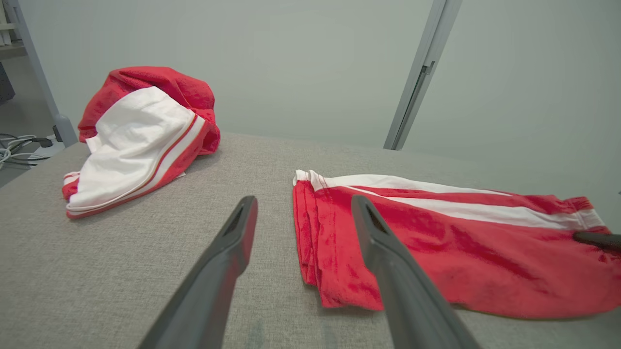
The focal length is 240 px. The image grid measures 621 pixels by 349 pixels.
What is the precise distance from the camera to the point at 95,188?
0.206 metres

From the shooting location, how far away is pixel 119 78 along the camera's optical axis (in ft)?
0.788

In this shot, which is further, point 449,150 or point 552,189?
point 449,150

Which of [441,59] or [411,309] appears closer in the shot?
[411,309]

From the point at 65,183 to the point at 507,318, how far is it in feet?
1.424

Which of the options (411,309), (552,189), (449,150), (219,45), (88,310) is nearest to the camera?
(411,309)

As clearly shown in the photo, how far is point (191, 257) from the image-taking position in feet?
0.621

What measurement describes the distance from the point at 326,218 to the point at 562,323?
227mm

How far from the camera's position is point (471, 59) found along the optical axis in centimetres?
62.3

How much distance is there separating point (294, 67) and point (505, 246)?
0.582 meters

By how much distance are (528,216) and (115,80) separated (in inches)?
18.57

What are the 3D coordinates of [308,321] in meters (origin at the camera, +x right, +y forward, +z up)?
(-0.002, 0.164, -0.094)

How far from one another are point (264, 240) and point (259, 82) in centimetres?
53.3

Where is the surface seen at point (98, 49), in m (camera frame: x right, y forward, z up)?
(-0.524, 0.551, 0.338)

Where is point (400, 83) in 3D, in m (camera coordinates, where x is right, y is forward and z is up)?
(0.247, 0.647, 0.283)

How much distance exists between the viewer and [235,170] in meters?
0.300

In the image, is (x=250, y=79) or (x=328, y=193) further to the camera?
(x=250, y=79)

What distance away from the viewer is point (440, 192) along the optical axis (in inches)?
11.10

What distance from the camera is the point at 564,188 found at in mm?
436

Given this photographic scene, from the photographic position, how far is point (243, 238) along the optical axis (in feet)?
0.271

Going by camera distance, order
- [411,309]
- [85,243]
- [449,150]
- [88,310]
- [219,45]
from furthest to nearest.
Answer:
[449,150], [219,45], [85,243], [88,310], [411,309]

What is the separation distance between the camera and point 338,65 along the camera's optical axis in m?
0.612

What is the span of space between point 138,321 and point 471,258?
26.7 cm
